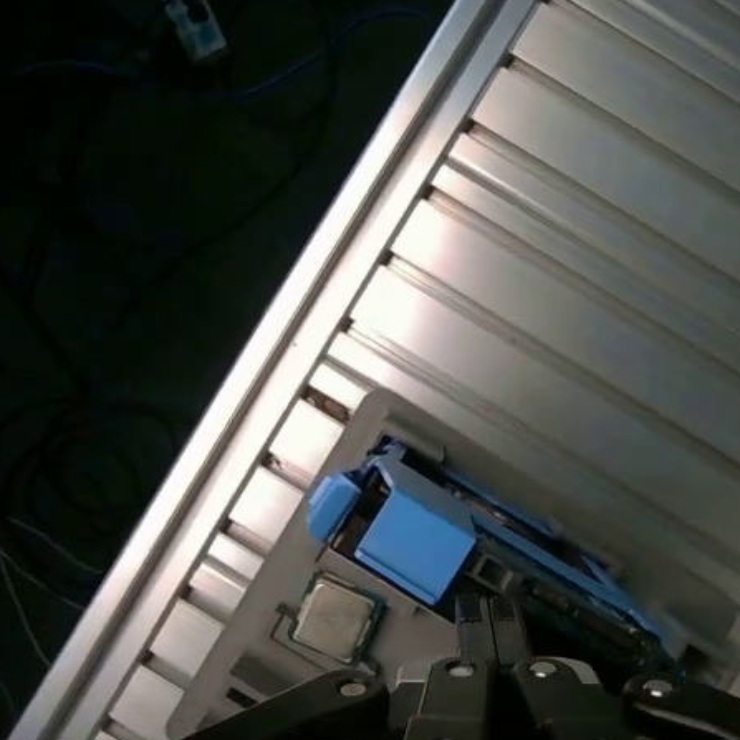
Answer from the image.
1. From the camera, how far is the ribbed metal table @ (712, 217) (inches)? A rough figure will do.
13 inches
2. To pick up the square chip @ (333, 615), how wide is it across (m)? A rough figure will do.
0.04 metres
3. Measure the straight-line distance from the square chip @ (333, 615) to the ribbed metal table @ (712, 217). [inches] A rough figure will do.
11 inches
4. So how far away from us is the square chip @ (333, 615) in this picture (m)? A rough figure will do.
0.31 metres
